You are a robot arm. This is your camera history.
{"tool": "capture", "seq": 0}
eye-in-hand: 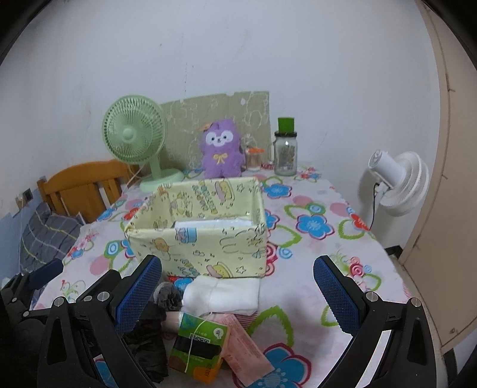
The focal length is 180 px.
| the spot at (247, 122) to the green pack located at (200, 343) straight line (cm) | 65.9 |
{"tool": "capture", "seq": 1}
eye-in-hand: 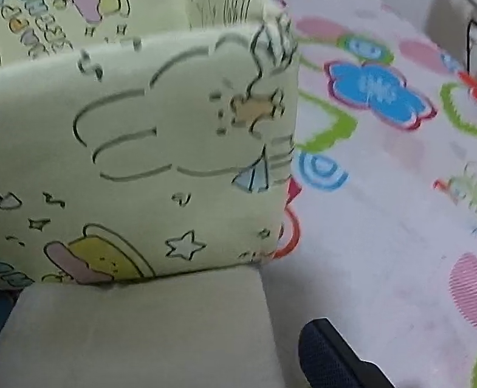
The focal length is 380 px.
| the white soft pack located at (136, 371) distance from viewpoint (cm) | 8.9 |
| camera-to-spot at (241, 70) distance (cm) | 8.2 |
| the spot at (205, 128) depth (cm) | 9.2 |
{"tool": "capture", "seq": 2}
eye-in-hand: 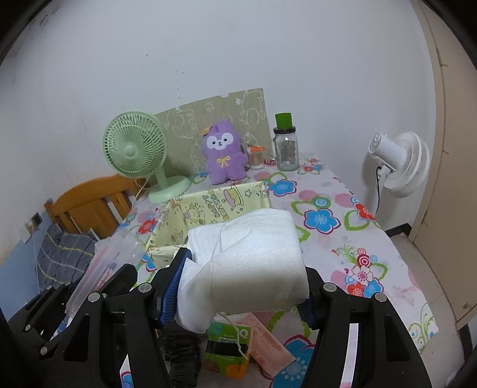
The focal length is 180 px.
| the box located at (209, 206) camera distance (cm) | 37.5 |
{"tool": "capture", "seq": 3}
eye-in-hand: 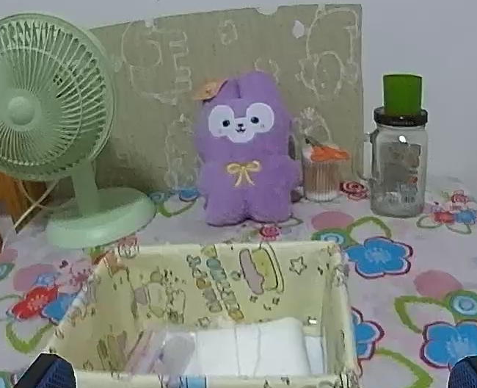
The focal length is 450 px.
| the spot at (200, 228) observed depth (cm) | 62.0 |
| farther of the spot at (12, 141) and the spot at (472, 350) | spot at (12, 141) |
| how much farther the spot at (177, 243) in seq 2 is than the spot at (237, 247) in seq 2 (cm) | 24.8 |
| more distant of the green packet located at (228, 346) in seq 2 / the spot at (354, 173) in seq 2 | spot at (354, 173) in seq 2 |
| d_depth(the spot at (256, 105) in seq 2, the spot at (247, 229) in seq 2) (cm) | 49.4 |
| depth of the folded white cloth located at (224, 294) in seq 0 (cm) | 19.9 |
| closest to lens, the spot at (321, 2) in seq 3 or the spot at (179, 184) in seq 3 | spot at (321, 2) in seq 3 |
